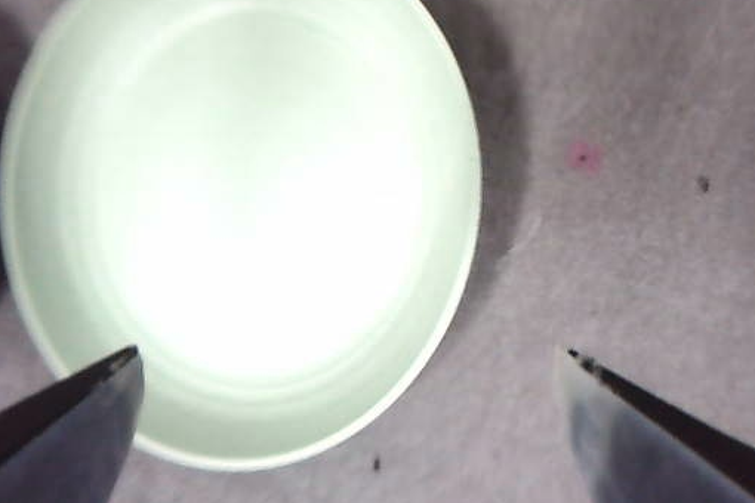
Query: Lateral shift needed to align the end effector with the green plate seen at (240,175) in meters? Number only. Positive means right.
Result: -0.049
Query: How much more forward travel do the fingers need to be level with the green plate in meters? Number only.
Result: 0.146
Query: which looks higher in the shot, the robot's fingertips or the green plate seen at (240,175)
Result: the green plate seen at (240,175)
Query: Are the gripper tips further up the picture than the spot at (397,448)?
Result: yes
